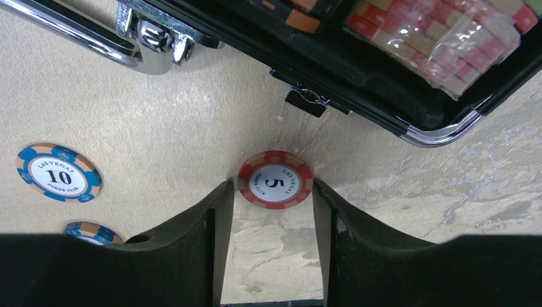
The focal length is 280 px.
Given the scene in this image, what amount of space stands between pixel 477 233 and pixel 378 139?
0.109 metres

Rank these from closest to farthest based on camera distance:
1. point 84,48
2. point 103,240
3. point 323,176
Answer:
point 84,48 → point 323,176 → point 103,240

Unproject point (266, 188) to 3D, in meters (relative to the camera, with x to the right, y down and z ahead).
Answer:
(-0.005, 0.016, 0.148)

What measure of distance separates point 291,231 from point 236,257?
0.048m

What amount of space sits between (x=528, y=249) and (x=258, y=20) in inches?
2.47

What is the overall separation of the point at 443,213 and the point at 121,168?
7.22 inches

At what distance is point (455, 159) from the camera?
0.139 meters

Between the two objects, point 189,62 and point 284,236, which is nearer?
point 189,62

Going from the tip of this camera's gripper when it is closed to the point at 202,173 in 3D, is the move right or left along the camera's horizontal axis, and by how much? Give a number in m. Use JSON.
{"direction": "left", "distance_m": 0.037}

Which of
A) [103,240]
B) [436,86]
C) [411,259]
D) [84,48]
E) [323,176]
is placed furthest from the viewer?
[103,240]

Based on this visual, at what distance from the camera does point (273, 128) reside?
0.128 m

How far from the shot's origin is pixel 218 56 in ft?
0.355

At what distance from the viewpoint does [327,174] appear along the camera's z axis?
0.146 meters

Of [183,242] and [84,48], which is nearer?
[183,242]

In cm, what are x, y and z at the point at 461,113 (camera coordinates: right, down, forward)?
(5.6, -1.3, 8.3)

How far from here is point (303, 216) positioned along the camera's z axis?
167 mm

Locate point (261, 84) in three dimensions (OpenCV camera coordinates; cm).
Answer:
(-0.6, -3.0, 11.5)

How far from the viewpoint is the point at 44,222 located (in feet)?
0.563

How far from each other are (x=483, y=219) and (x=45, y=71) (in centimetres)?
23.9

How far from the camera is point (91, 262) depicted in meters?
0.039

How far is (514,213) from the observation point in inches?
6.45

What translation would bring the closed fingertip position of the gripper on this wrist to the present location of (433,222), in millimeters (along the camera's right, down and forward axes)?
(98, 24, 19)

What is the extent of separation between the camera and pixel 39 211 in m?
0.165

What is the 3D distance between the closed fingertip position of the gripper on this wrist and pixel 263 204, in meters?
0.013

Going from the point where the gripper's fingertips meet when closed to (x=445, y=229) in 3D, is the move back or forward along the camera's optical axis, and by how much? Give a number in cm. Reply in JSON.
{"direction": "forward", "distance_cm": 2.4}

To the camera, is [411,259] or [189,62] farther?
[189,62]

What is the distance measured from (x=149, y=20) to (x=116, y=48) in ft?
0.121
